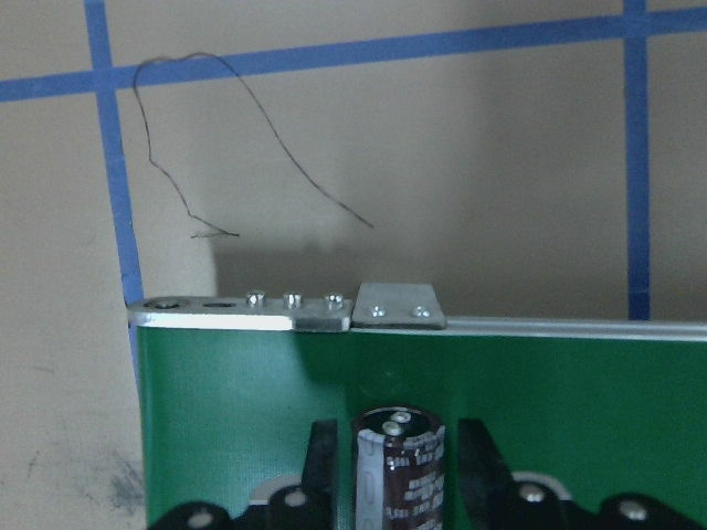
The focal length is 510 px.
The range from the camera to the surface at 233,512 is 19.2 cm.
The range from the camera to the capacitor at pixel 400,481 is 14.8 cm.
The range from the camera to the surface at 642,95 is 22.8 cm.
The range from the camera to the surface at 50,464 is 27.2 cm.
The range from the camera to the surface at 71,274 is 25.6 cm.
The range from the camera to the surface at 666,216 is 23.4 cm.
